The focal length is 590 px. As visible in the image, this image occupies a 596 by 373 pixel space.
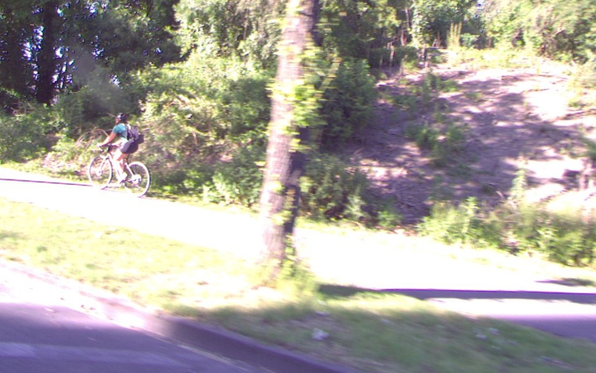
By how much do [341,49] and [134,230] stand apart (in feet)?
36.7

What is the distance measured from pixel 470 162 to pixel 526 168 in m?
1.85

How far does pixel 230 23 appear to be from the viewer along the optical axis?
1902 centimetres

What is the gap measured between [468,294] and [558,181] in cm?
729

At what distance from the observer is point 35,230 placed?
773 cm

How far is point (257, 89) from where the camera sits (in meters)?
15.0

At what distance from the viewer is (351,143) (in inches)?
605

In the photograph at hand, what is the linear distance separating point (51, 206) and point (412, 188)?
7.84m

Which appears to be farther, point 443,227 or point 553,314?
point 443,227

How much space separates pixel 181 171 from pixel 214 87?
4591 millimetres

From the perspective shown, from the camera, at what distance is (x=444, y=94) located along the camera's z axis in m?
17.2

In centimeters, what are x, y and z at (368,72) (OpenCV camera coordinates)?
(218, -348, 1886)

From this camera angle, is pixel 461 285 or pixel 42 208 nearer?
pixel 461 285

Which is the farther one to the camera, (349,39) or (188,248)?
(349,39)

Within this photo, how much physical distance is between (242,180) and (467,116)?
23.4ft

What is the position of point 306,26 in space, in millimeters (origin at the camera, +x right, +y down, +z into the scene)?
(79, -1531, 5840)

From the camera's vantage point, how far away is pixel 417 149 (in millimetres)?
14965

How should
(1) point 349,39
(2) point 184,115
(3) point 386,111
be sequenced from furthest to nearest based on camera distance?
1. (1) point 349,39
2. (3) point 386,111
3. (2) point 184,115

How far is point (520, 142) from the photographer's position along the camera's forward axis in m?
15.1

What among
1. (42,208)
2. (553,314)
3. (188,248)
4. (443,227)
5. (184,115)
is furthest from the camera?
(184,115)

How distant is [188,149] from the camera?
15200 millimetres

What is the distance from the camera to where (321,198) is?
11849 mm

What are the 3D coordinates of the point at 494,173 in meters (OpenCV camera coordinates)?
(4.41, -0.30, 14.09)
